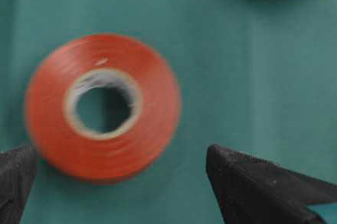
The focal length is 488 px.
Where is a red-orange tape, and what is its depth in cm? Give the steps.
Location: (157, 107)
Endpoints: (25, 107), (180, 107)
Span in pixels = 180 - 25 = 155 px
Physical span ~ 7.5 cm
Distance = focal length * physical span / span in pixels = 488 * 7.5 / 155 = 23.6 cm
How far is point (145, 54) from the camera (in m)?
0.245
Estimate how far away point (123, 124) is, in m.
0.254
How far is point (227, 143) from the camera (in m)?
0.254
